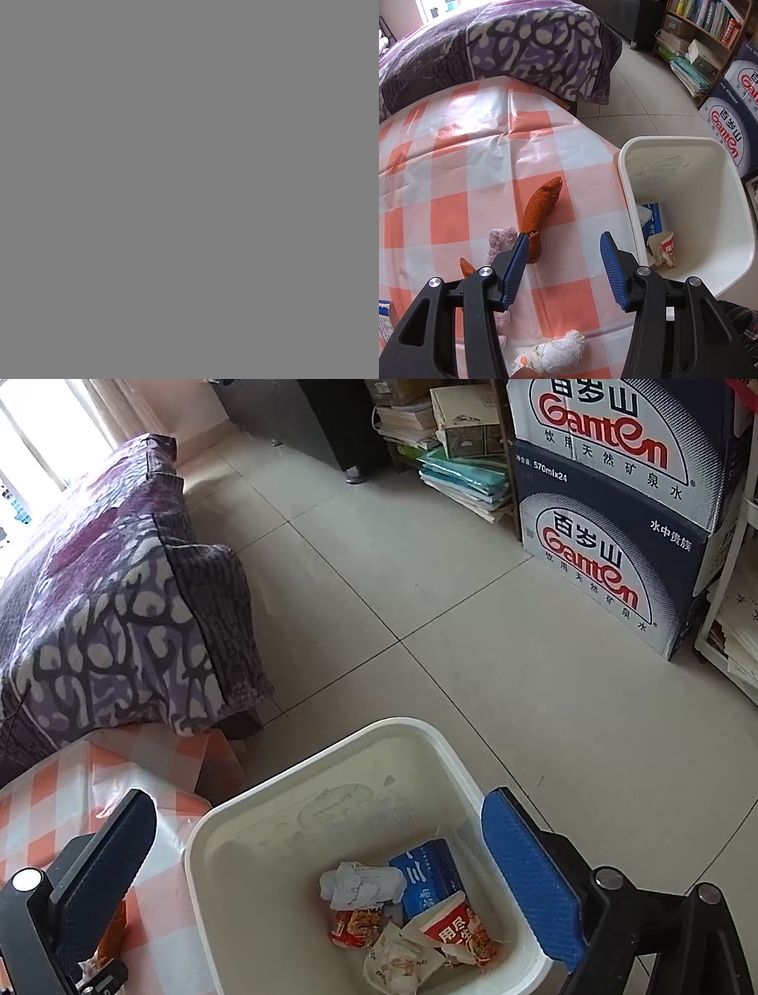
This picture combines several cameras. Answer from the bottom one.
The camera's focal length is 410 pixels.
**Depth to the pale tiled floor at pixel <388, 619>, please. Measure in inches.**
I'd say 28.9 in.

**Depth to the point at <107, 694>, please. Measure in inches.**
I'd say 16.8 in.

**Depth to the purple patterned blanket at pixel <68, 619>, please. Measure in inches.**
I'd say 15.7 in.

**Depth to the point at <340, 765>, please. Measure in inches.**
I'd say 12.2 in.

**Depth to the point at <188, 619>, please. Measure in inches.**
I'd say 17.5 in.

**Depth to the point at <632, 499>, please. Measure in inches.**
I'd say 16.6 in.

